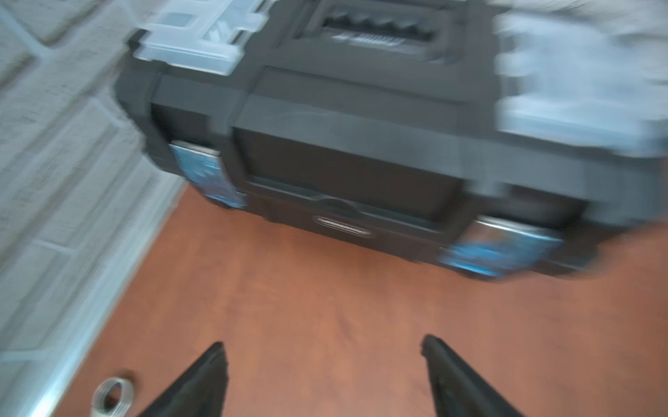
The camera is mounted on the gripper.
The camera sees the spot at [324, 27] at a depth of 233 millimetres.
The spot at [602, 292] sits 274 millimetres from the camera.
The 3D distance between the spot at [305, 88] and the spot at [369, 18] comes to 114 millimetres.
